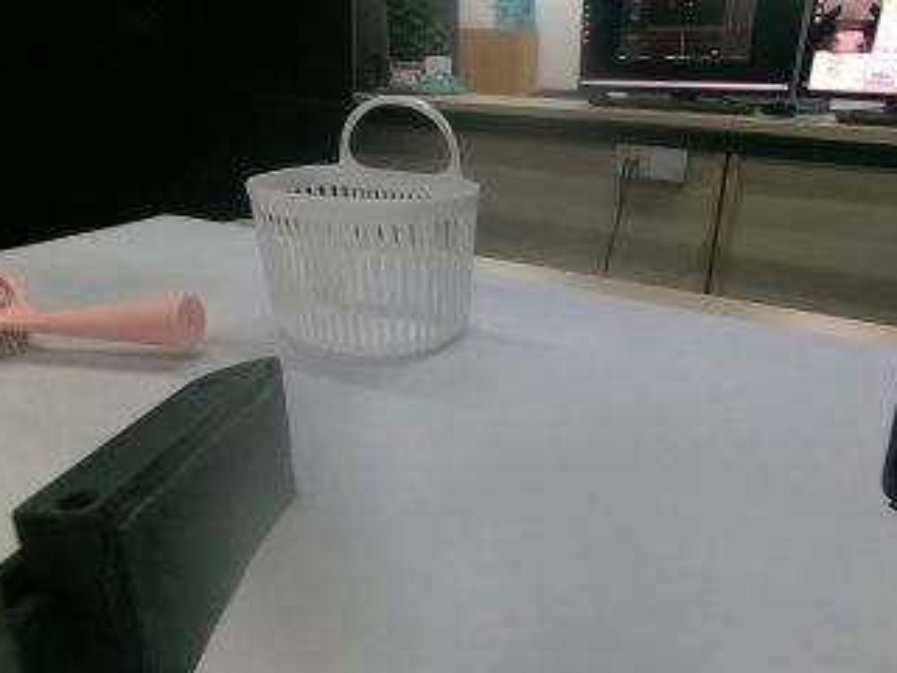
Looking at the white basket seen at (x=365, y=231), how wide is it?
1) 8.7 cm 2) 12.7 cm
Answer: 2
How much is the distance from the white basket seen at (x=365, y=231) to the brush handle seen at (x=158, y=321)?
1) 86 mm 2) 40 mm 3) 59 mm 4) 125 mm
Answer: 4
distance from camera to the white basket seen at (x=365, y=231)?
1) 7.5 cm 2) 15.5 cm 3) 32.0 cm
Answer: 3
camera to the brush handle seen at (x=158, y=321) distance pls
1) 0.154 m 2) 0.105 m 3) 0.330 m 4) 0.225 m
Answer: 3
